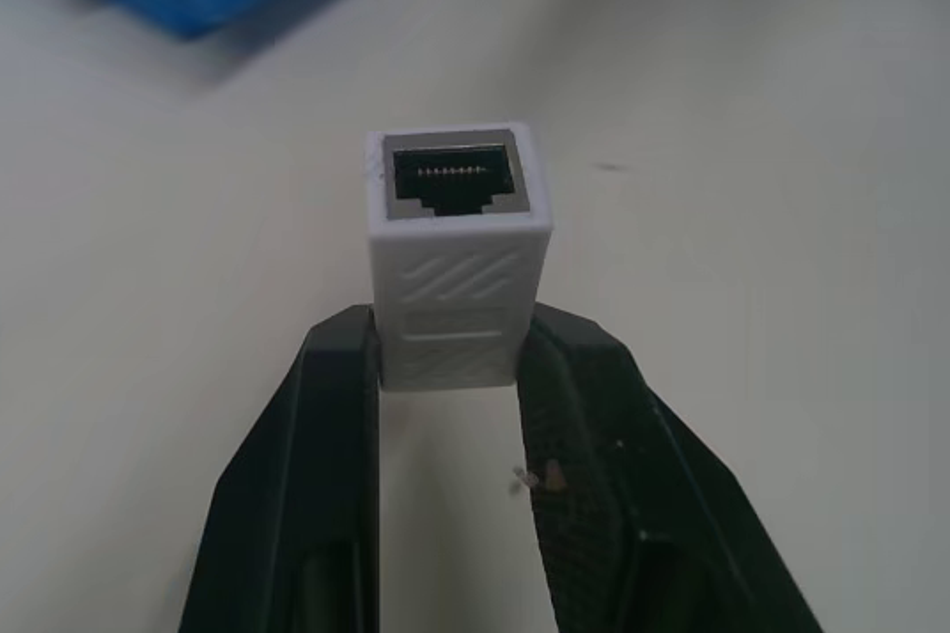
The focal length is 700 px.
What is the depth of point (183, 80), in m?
0.19
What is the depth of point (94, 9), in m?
0.21
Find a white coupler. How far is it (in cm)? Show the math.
Pixel: (454, 243)
Edge pixels: (370, 264), (545, 252)
Apparent size = √((545 - 370)² + (264 - 252)²) = 175 px
Actual size ≈ 2.0 cm
Distance from the camera = focal length · actual size / apparent size = 700 · 2.0 / 175 = 8.0 cm
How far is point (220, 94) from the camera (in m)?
0.19
